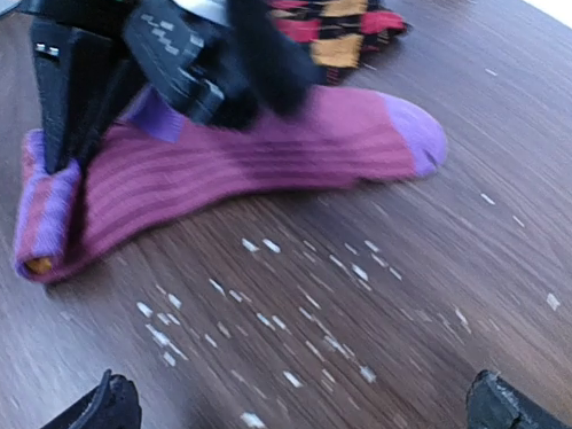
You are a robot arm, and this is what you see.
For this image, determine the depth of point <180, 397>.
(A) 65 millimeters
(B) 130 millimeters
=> B
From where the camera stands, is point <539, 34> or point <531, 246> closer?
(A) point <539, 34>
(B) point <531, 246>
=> B
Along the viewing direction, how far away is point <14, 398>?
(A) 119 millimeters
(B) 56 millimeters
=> A
